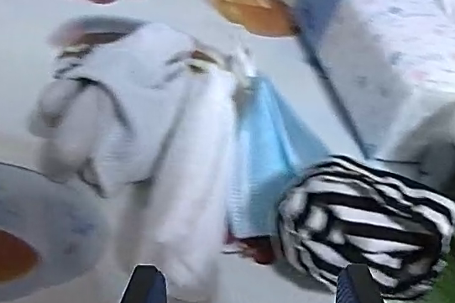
Prompt: Is the width of the white towel seen at (186,213) above 60 millimeters? Return JSON.
Response: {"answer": false}

Prompt: So how far away from us is the tissue pack seen at (396,62) in this picture in mm? Return JSON.
Response: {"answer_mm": 253}

Prompt: Could you estimate how far the white towel seen at (186,213) is from the camera in mm? Return JSON.
Response: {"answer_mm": 171}

